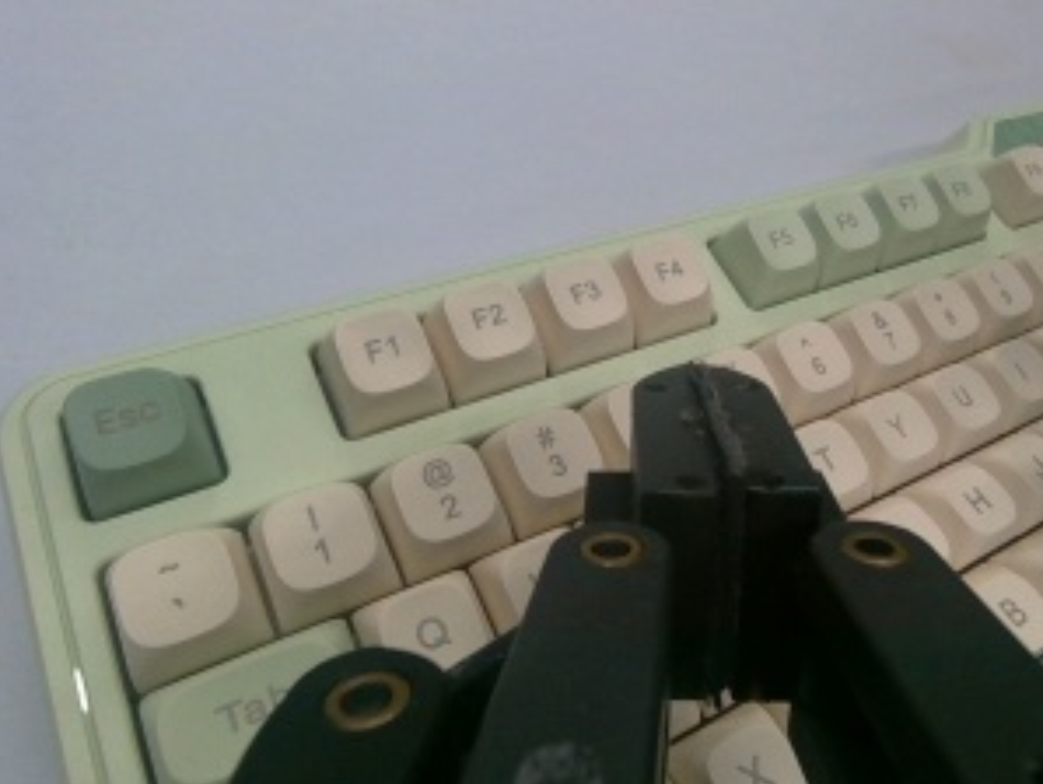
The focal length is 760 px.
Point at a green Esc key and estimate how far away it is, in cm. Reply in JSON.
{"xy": [145, 453], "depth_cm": 10.7}
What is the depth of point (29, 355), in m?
0.15
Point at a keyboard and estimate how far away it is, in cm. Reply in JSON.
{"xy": [292, 481], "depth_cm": 11.9}
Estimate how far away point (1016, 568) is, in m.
0.14
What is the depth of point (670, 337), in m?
0.15
